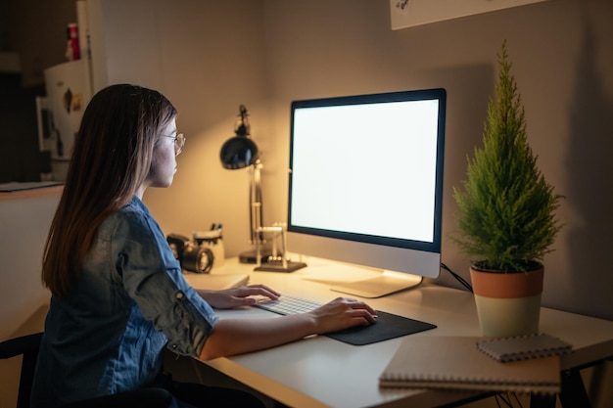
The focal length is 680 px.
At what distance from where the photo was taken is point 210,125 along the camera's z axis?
229 centimetres

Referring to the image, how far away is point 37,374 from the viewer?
1.37 meters

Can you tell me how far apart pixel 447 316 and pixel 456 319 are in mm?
31

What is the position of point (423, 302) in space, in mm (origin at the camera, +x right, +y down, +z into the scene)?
(288, 244, 1681)

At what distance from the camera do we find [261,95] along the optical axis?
242cm

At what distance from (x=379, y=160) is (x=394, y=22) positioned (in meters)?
0.42

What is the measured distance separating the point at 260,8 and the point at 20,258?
117 centimetres

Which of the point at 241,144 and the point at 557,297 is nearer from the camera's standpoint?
the point at 557,297

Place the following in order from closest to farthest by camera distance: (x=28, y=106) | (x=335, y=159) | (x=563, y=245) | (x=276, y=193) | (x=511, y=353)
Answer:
(x=511, y=353) → (x=563, y=245) → (x=335, y=159) → (x=276, y=193) → (x=28, y=106)

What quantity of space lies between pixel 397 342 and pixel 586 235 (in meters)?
0.52

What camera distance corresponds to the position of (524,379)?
44.2 inches

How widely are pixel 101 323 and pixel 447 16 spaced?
1.12 metres

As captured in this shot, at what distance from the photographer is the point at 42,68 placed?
365 centimetres

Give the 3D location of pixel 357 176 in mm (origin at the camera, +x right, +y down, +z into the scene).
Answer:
(136, -73, 1811)

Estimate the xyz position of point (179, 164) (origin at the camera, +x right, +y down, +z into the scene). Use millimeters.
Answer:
(-416, -128, 2236)

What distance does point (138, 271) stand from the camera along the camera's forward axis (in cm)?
124

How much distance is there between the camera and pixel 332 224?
74.5 inches

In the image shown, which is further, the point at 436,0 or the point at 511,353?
the point at 436,0

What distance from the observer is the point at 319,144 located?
6.32ft

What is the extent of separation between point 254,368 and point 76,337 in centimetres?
35

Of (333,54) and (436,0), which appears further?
(333,54)

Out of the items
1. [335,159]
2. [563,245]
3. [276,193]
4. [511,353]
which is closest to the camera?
[511,353]

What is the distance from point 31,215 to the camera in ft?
6.47
